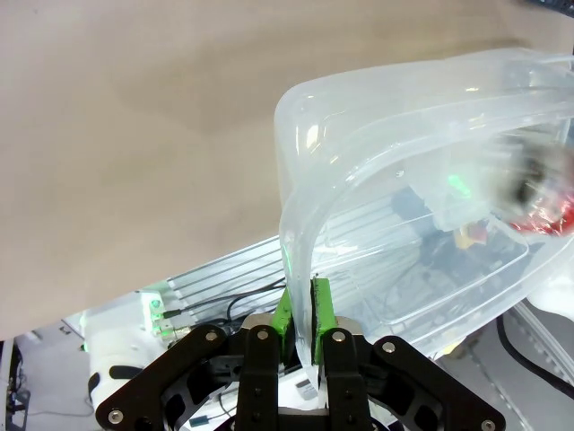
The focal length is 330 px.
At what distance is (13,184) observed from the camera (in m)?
0.228

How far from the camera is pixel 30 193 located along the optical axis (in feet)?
0.793

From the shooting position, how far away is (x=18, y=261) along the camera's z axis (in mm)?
259
